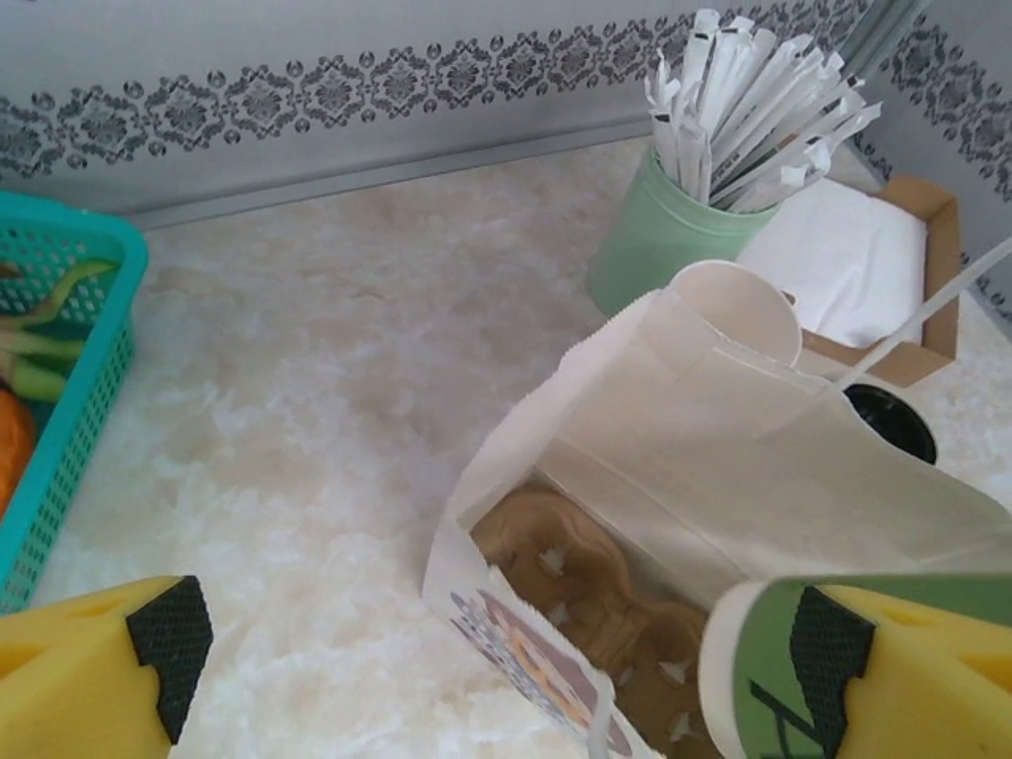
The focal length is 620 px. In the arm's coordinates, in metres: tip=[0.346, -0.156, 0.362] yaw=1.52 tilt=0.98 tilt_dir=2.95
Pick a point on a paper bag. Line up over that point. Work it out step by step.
Paper bag: pixel (729, 470)
Going straight down, the gripper lands at: (390, 703)
Error right in the image ≈ 0.141 m
Error up in the image ≈ 0.093 m
Image right, in the arm's axes = (cos(yaw), sin(yaw)) = (cos(1.52), sin(1.52)) = (0.051, 0.999)
Image up, in the arm's axes = (-sin(yaw), cos(yaw)) = (-0.999, 0.051)
Move = error right * image right + error up * image up = 0.141 * (0.051, 0.999) + 0.093 * (-0.999, 0.051) = (-0.086, 0.146) m
New position = tip + move = (0.346, -0.156) + (-0.086, 0.146) = (0.260, -0.010) m
Distance to move = sqrt((-0.086)^2 + 0.146^2) = 0.169 m
Lined up already (within 0.02 m)? 0.169 >= 0.02, so no
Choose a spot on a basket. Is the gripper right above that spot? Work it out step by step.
Basket: pixel (48, 236)
Going straight down, the gripper lands at: (390, 703)
Error right in the image ≈ -0.248 m
Error up in the image ≈ 0.264 m
Image right, in the arm's axes = (cos(yaw), sin(yaw)) = (cos(1.52), sin(1.52)) = (0.051, 0.999)
Image up, in the arm's axes = (-sin(yaw), cos(yaw)) = (-0.999, 0.051)
Move = error right * image right + error up * image up = -0.248 * (0.051, 0.999) + 0.264 * (-0.999, 0.051) = (-0.276, -0.234) m
New position = tip + move = (0.346, -0.156) + (-0.276, -0.234) = (0.070, -0.390) m
Distance to move = sqrt((-0.276)^2 + (-0.234)^2) = 0.362 m
Lined up (within 0.02 m)? 0.362 >= 0.02, so no
